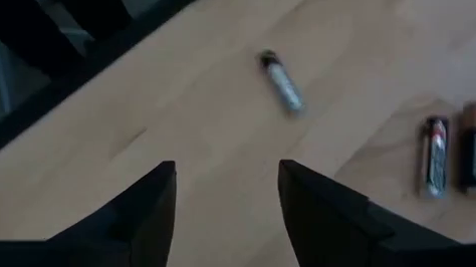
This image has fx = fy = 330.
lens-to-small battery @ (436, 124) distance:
17.0 centimetres.
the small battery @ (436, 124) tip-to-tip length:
4.3 centimetres.
